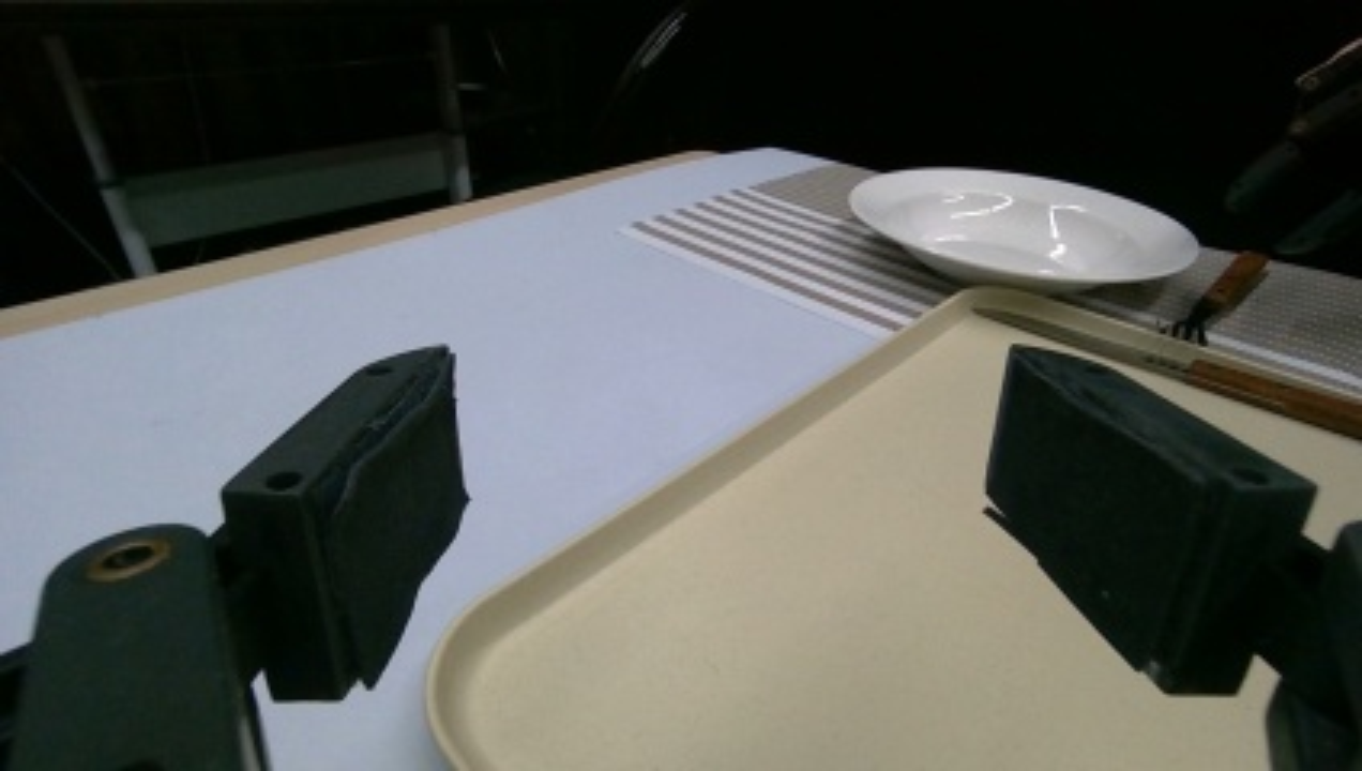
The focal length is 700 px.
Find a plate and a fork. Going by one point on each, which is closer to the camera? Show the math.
Plate: pixel (1019, 232), depth ≈ 50.5 cm
Fork: pixel (1244, 271), depth ≈ 44.8 cm
Compare the depths: 44.8 < 50.5
Closer to the camera: fork
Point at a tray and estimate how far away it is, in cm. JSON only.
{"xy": [798, 618], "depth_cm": 21.8}
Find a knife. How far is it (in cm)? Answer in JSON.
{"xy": [1308, 406], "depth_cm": 31.6}
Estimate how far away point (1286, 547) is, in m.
0.069
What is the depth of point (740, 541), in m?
0.246
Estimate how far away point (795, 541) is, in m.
0.247
